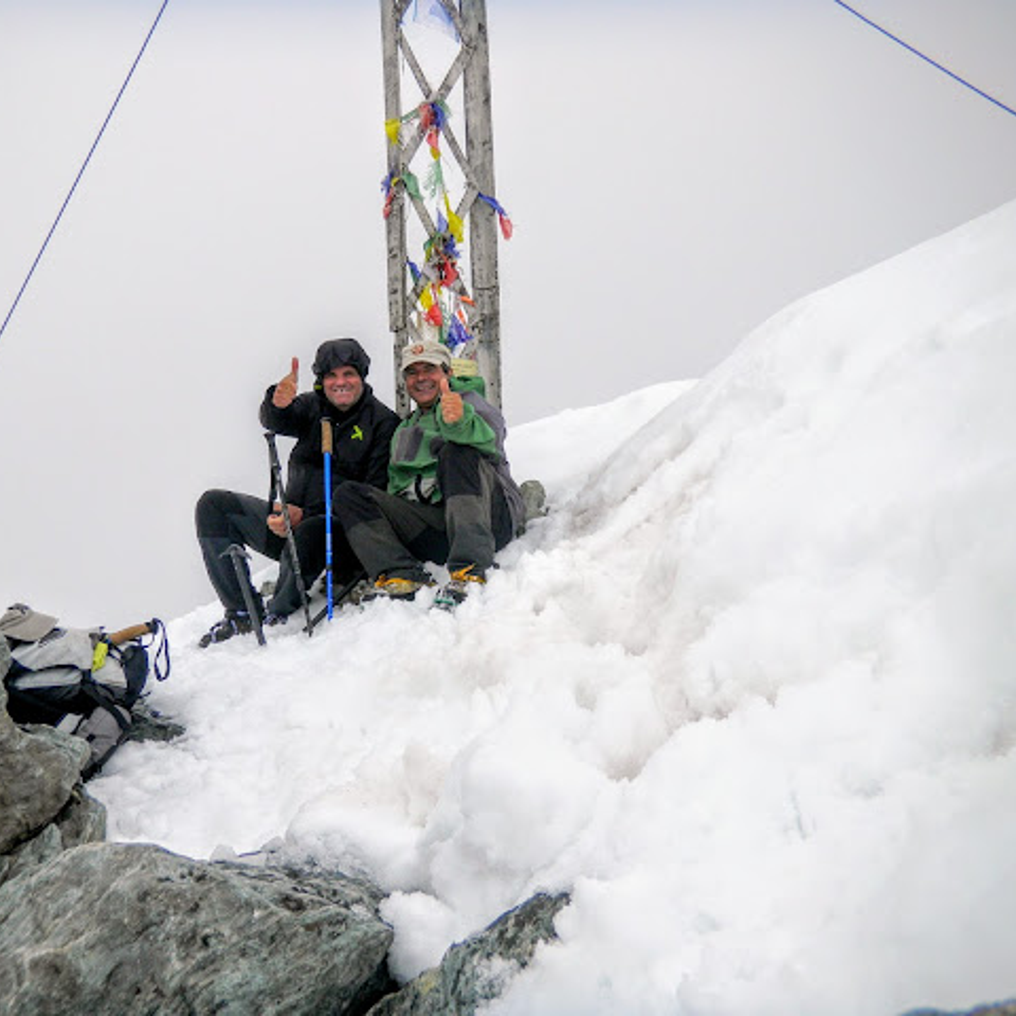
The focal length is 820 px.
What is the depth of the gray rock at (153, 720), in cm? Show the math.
Edge pixels: (130, 727), (185, 727)
Actual span: about 27.6 cm
Span in pixels = 185 - 130 = 55 px
Depth = focal length * actual span / span in pixels = 820 * 27.6 / 55 = 411.5 cm
